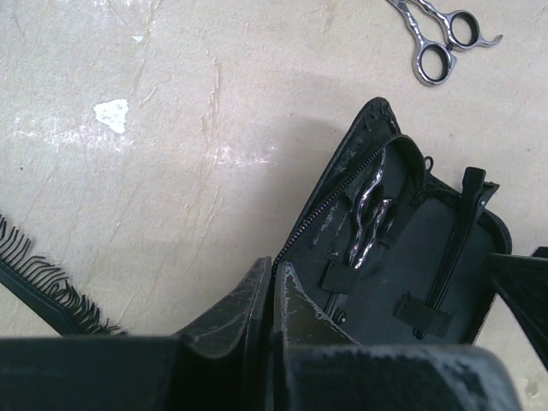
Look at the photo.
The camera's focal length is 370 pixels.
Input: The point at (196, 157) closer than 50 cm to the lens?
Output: yep
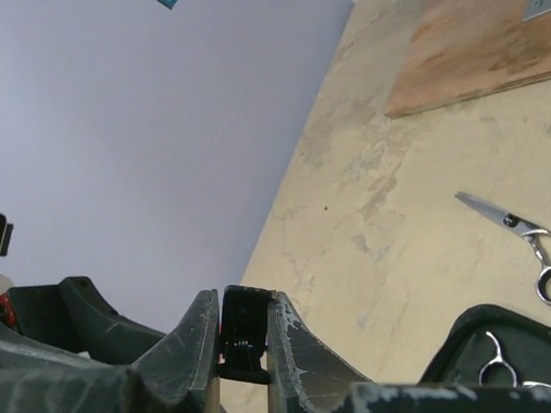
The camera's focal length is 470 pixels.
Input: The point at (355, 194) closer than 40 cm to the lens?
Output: nope
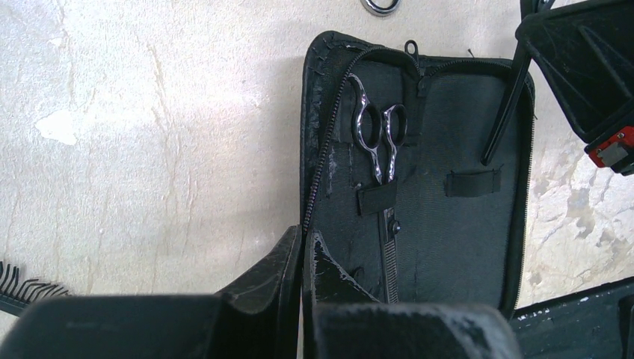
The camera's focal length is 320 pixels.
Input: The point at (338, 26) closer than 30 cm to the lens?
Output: yep
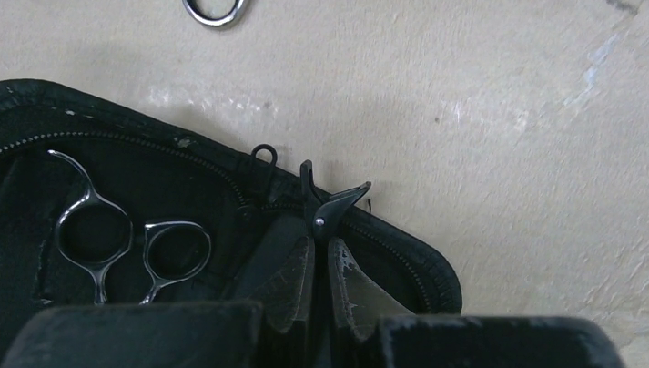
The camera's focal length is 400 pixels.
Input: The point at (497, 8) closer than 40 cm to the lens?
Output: yep
